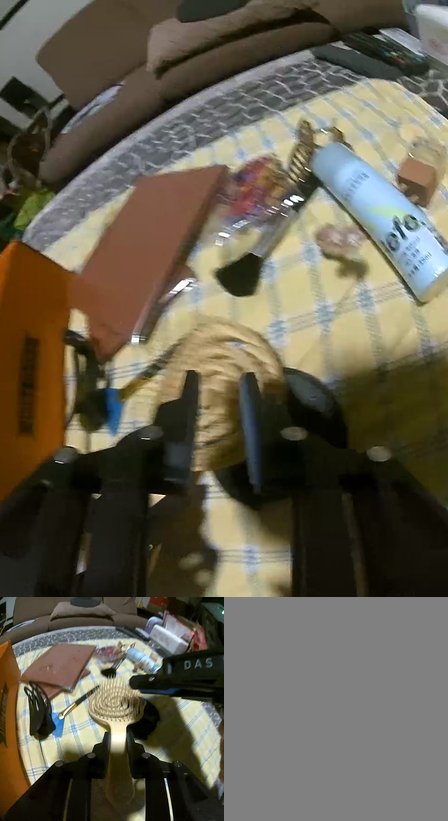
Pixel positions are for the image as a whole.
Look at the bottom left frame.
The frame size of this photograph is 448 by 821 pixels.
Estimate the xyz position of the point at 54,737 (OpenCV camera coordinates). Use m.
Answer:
(-0.082, 0.041, 0.132)

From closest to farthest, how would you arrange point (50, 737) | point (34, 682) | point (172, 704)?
point (50, 737)
point (34, 682)
point (172, 704)

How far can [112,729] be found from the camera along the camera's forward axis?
0.131m

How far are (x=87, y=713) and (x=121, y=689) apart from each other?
7.0 cm

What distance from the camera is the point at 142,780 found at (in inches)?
4.71

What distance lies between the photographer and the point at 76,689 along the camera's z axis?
184 mm

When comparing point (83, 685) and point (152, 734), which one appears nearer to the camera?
point (152, 734)

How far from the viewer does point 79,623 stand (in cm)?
64.7

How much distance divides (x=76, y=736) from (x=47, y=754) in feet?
0.172

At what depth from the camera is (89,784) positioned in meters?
0.053

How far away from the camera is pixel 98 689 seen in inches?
6.96

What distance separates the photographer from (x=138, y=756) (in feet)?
0.259

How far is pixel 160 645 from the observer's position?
0.373 meters

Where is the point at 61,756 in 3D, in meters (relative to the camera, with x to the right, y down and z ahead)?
(-0.069, 0.063, 0.120)

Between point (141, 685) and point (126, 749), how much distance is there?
7.4 centimetres

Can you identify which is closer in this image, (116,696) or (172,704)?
(116,696)

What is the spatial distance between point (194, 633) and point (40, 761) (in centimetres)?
61.4
